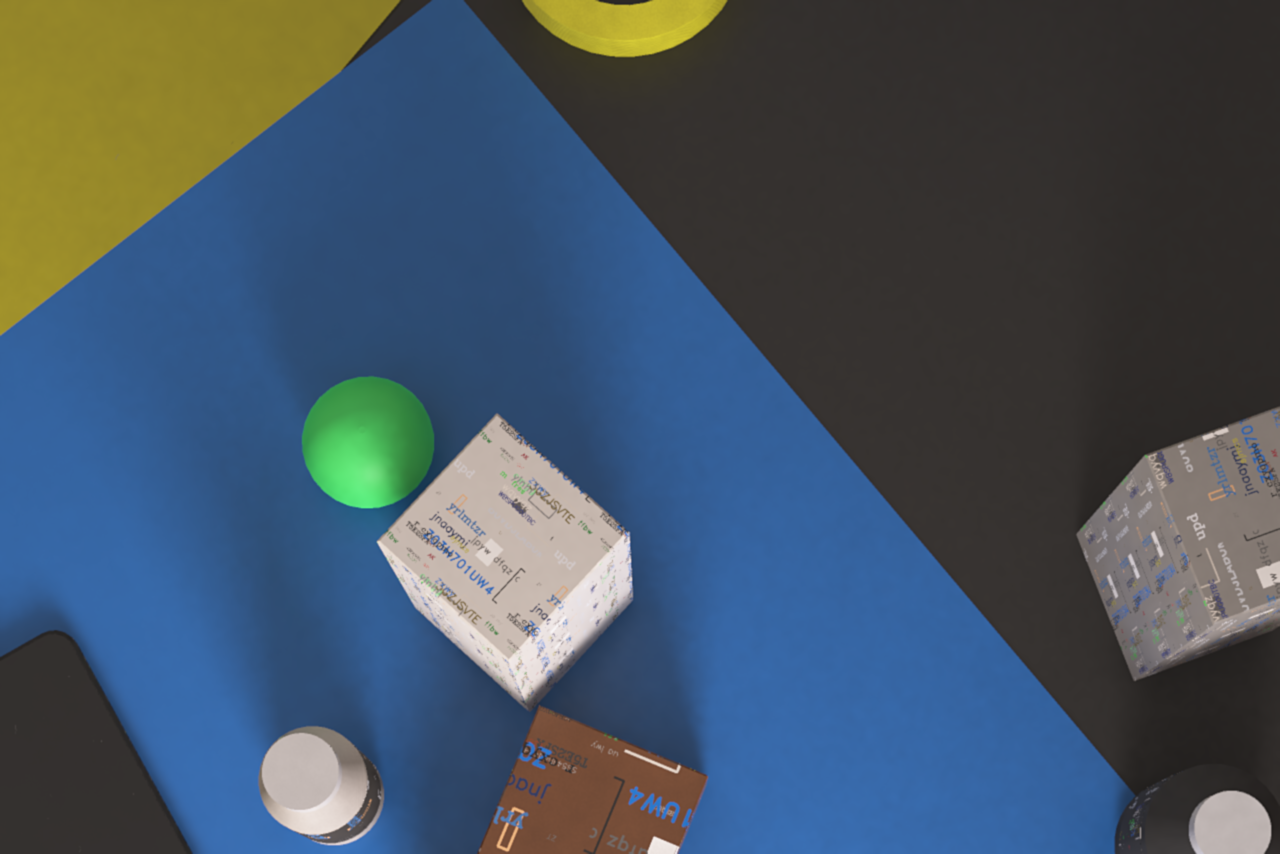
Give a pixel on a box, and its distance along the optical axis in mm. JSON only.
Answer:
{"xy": [512, 562], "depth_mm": 1158}

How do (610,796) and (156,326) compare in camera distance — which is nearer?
(610,796)

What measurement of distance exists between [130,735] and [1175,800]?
44.7cm

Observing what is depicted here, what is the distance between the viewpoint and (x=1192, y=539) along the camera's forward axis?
1.155 meters

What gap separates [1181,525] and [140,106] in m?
1.076

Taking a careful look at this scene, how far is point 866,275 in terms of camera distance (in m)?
1.375

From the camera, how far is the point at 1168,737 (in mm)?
1336

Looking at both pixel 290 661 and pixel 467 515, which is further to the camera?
pixel 290 661

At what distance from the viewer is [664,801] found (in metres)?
1.275

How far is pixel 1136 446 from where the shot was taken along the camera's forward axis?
1360mm

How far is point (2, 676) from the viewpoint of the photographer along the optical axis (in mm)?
1335

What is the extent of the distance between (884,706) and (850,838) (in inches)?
2.32

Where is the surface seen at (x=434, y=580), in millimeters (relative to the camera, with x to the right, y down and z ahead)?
(-77, 57, 1157)

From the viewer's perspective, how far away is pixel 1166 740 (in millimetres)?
1336

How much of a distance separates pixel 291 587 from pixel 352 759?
135 mm

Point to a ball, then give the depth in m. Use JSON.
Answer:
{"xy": [368, 442], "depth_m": 1.305}

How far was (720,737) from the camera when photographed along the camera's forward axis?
1337 mm

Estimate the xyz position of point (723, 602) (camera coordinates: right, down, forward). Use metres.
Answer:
(0.036, 0.076, 1.348)
